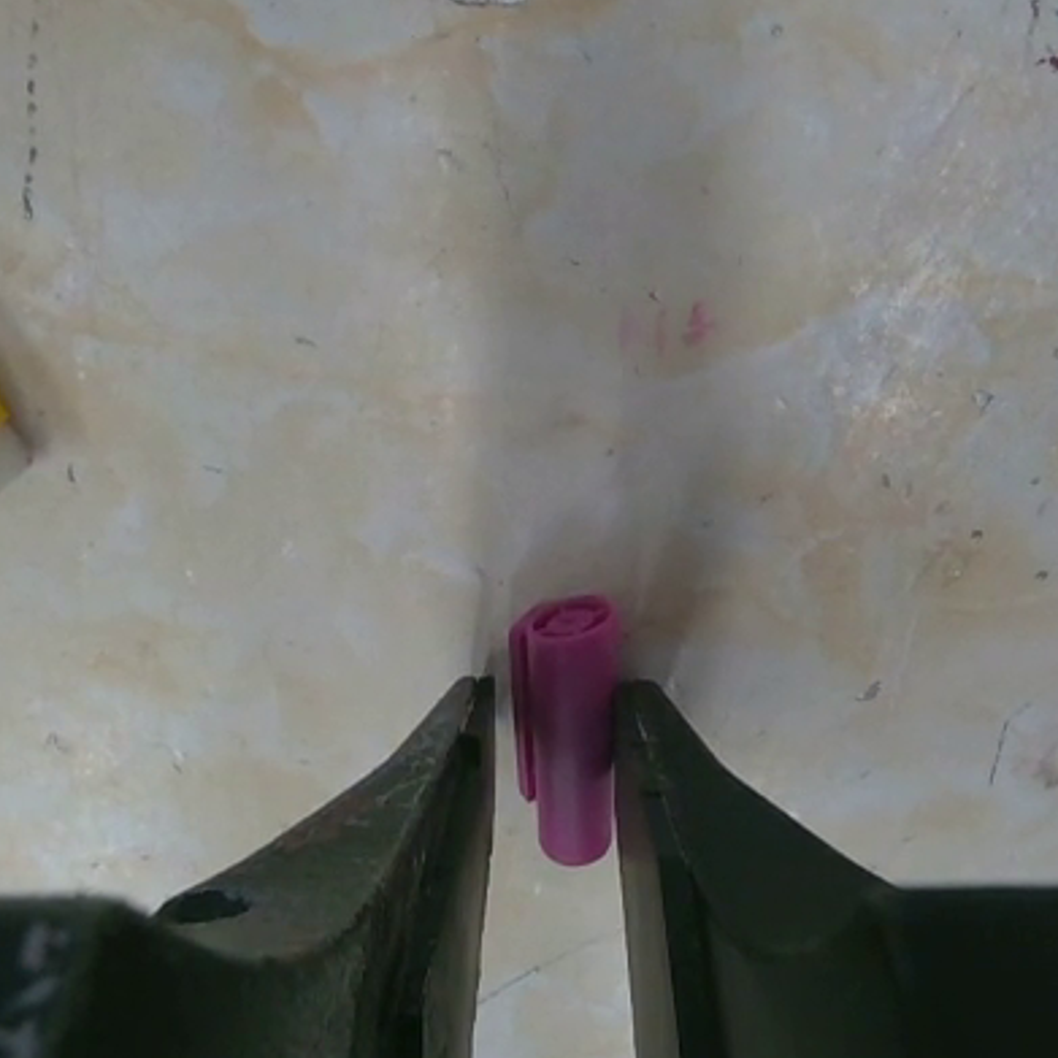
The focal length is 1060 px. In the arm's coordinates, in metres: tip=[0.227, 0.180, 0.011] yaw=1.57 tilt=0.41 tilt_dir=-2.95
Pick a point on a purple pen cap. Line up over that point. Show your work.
Purple pen cap: at (564, 642)
Where the gripper would land: (557, 688)
Error right in the picture ≈ 0.002 m
Error up in the picture ≈ 0.012 m
Picture right, in the arm's axes = (cos(yaw), sin(yaw)) = (cos(1.57), sin(1.57)) = (0.001, 1.000)
Picture up, in the arm's axes = (-sin(yaw), cos(yaw)) = (-1.000, 0.001)
Move = error right · picture right + error up · picture up = 0.002 · (0.001, 1.000) + 0.012 · (-1.000, 0.001) = (-0.012, 0.002) m
New position = tip + move = (0.227, 0.180) + (-0.012, 0.002) = (0.215, 0.182) m
Distance to move = √((-0.012)² + 0.002²) = 0.012 m
Lined up before moving (within 0.02 m)? 0.012 < 0.02, so yes
